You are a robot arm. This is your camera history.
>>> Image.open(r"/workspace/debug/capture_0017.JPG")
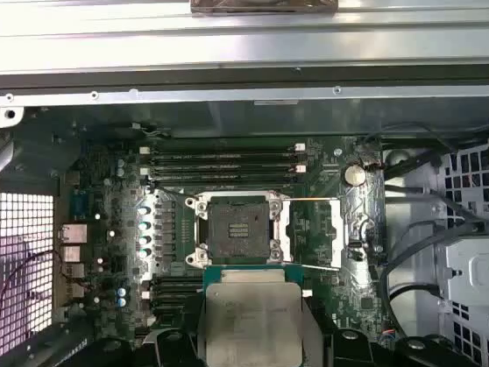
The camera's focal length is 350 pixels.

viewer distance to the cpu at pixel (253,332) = 16 centimeters.
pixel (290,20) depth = 38 centimeters.
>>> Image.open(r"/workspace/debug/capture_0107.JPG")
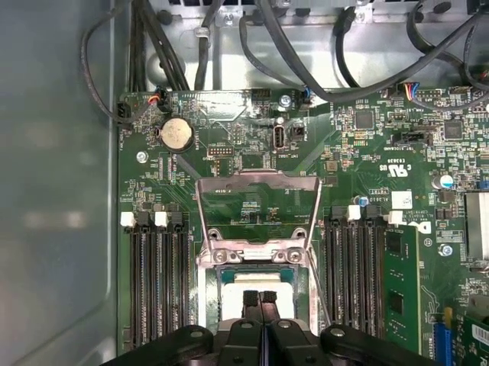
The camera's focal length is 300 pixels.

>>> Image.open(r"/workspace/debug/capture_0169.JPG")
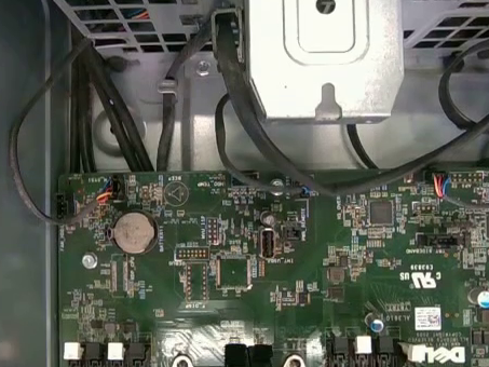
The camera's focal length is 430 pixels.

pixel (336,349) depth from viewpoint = 20 centimeters.
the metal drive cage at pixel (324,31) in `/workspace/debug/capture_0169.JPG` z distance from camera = 14 centimeters.
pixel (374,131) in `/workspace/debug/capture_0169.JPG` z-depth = 23 centimeters.
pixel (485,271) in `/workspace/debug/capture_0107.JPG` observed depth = 19 centimeters.
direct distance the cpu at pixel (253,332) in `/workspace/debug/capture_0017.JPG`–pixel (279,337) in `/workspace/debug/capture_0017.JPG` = 1 centimeter.
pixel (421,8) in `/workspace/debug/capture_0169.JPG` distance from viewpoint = 18 centimeters.
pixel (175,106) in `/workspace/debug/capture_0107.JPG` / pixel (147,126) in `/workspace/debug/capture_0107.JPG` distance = 2 centimeters.
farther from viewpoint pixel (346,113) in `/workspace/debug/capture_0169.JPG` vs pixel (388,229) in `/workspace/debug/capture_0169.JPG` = Pixel (388,229) in `/workspace/debug/capture_0169.JPG`.
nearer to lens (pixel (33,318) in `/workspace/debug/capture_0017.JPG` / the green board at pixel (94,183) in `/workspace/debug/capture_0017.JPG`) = Pixel (33,318) in `/workspace/debug/capture_0017.JPG`.
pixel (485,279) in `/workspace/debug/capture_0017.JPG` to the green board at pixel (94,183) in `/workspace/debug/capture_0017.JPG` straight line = 34 centimeters.
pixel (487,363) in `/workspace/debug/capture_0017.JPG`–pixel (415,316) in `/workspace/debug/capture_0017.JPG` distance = 7 centimeters.
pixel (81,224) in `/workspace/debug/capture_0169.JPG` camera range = 21 centimeters.
